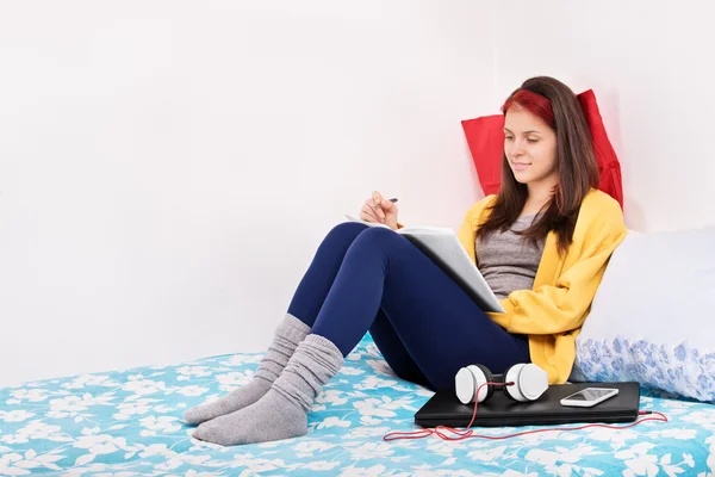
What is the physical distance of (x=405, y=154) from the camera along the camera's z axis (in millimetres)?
2754

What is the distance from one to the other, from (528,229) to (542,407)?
0.62 m

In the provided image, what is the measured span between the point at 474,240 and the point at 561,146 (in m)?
0.32

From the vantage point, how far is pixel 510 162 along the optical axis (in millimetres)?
2125

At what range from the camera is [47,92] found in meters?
2.25

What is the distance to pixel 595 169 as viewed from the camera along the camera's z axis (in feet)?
6.70

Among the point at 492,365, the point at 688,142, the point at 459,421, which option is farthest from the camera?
the point at 688,142

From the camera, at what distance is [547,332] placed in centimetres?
180

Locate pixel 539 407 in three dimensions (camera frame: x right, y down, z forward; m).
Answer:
(0.31, 0.29, 1.49)

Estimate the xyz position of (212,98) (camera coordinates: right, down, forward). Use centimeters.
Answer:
(-41, -40, 246)

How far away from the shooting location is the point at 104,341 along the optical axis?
7.64 ft

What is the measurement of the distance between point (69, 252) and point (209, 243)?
380 millimetres

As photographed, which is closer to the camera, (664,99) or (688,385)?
(688,385)

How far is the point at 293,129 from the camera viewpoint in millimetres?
2562

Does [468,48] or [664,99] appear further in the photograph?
[468,48]

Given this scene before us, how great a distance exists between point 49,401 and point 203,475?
2.31 ft

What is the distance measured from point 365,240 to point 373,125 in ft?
3.55

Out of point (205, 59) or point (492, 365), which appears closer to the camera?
point (492, 365)

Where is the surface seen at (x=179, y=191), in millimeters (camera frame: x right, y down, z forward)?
(-495, -131, 2406)

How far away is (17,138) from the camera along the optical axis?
221cm

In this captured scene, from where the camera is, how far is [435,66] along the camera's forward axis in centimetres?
281

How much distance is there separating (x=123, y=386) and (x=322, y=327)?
611 mm

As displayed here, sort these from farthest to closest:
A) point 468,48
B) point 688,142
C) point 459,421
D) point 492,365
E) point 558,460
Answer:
1. point 468,48
2. point 688,142
3. point 492,365
4. point 459,421
5. point 558,460
